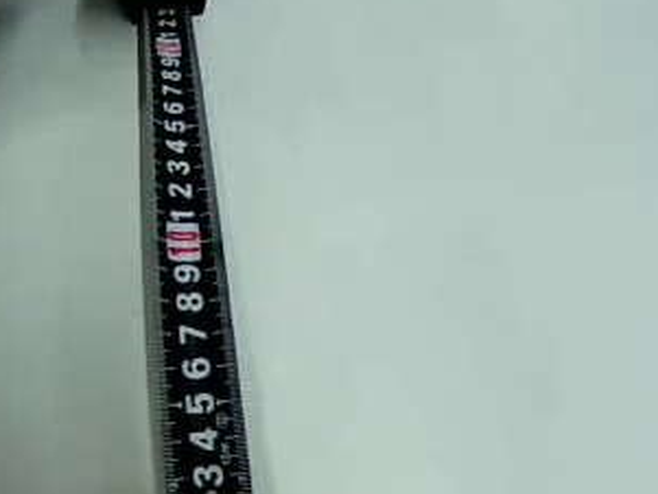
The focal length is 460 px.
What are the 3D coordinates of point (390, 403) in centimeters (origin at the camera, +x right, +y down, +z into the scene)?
(2.0, 4.7, 13.7)

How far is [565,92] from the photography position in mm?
228

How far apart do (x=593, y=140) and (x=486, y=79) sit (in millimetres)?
66

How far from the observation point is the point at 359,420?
13.3 cm

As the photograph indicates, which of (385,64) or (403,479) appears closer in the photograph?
(403,479)

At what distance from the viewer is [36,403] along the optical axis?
116 mm

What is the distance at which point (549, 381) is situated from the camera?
0.15 m

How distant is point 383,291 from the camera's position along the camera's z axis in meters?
0.15

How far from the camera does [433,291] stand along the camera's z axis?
0.513ft

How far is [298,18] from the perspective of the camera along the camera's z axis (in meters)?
0.21

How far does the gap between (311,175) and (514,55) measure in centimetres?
15.6

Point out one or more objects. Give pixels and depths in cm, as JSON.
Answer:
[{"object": "blade", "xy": [184, 300], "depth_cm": 12.4}]

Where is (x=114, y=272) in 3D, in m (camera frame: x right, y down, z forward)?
(-0.070, 0.007, 0.140)

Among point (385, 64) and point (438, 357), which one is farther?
point (385, 64)

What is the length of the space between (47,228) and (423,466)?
0.15 meters

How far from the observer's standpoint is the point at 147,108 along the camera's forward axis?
0.521 feet

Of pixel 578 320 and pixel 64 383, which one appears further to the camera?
pixel 578 320

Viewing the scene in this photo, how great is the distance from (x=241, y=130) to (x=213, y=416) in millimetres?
110
